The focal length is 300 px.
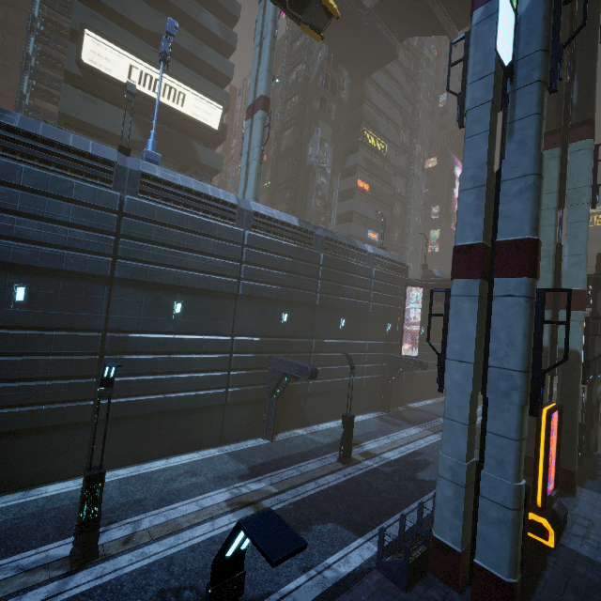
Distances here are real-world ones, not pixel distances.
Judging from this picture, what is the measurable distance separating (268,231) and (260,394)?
989 cm

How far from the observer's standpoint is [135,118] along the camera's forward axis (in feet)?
76.8

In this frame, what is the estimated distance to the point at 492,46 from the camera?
31.0 ft

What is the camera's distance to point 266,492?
1252cm

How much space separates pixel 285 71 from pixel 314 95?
22.7ft

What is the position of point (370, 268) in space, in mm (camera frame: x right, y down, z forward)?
(5657, -2620, 24297)

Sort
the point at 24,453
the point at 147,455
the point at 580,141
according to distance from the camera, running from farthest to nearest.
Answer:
the point at 580,141, the point at 147,455, the point at 24,453

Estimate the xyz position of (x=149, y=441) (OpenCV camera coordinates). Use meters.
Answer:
(-7.06, 6.62, 14.07)

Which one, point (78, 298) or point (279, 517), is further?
point (78, 298)

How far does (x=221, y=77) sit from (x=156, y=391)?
2926 centimetres

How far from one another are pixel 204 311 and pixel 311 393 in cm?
968

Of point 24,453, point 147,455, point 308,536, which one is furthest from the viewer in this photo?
point 147,455

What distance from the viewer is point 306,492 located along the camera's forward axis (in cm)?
1284

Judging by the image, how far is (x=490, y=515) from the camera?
26.8 ft

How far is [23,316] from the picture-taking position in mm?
11133

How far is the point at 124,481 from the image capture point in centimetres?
1237

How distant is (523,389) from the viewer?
8016 millimetres

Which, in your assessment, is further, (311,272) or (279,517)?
(311,272)

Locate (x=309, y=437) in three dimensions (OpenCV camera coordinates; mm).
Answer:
(557, 8532, 18766)

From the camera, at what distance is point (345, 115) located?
133 ft

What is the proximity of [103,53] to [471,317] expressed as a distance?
29.2 meters

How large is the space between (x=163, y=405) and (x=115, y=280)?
6.15 metres

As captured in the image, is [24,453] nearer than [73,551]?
No
